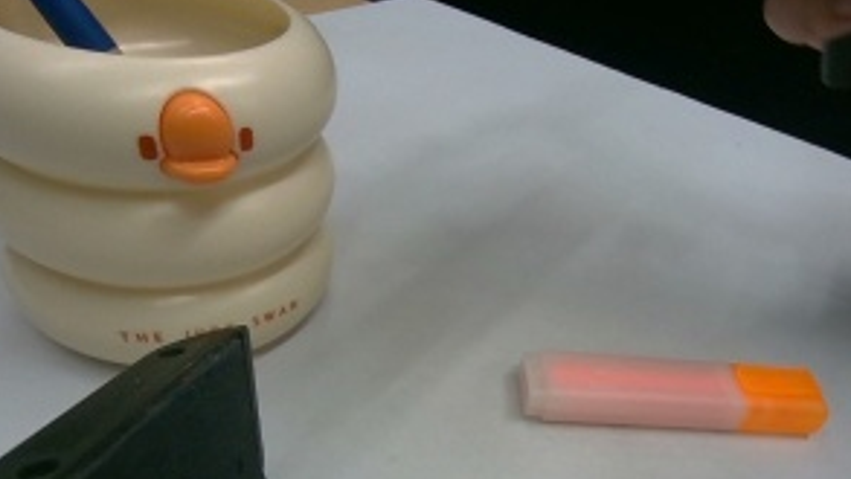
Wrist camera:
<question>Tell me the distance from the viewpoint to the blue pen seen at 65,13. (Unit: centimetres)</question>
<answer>It's 17.5 centimetres away.</answer>
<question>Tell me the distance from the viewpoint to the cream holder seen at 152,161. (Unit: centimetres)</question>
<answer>It's 15.2 centimetres away.</answer>
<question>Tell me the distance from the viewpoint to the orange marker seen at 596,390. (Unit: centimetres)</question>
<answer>It's 21.9 centimetres away.</answer>
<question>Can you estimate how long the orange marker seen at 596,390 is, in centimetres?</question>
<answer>Roughly 11.3 centimetres at its longest.</answer>
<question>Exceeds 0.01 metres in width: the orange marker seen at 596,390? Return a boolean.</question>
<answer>True</answer>
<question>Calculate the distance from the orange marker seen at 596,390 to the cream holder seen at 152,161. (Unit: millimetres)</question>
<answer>Around 148 millimetres, point to point.</answer>
